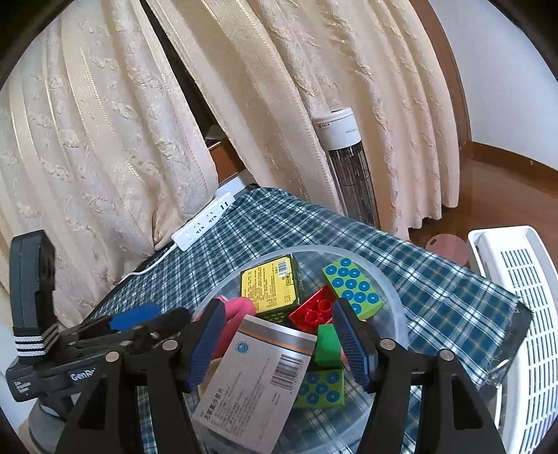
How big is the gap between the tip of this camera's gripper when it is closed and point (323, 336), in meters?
0.051

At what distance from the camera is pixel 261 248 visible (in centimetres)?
33.7

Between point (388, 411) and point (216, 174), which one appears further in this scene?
point (216, 174)

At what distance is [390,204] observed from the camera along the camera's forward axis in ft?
2.669

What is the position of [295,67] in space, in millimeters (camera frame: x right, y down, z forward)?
(39, -473, 425)

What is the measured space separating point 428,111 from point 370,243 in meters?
0.974

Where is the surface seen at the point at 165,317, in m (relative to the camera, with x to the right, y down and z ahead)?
(-0.086, 0.054, 0.138)

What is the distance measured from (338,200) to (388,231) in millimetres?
472

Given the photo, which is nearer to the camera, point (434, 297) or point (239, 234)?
point (434, 297)

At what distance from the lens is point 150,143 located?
0.430m

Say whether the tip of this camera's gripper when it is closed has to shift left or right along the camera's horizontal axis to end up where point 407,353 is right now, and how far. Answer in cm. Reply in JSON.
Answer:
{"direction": "right", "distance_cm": 5.0}

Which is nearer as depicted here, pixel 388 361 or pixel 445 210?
pixel 388 361

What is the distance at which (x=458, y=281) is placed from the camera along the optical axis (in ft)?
0.495

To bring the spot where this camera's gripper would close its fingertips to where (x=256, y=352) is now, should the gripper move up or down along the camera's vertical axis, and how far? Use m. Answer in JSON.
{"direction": "down", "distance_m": 0.044}

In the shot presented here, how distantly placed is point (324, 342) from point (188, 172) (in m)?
0.421

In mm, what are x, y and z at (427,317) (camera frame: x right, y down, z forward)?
(126, 62, 146)

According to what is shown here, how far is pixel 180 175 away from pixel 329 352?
1.401ft

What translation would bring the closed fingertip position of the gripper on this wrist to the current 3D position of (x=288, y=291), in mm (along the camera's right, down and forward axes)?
(6, 7, 74)

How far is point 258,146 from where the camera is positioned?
1.825 feet

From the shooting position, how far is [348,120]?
0.472 m

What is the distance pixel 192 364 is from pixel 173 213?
52.7 centimetres

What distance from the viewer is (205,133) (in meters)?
0.547

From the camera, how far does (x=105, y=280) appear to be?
0.499 metres

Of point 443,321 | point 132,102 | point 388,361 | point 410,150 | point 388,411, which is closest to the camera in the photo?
point 388,411

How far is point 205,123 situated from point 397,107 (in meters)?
0.747

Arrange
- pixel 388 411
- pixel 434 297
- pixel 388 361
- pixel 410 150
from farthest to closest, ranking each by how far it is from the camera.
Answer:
pixel 410 150, pixel 434 297, pixel 388 361, pixel 388 411

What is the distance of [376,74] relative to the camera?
50.7 cm
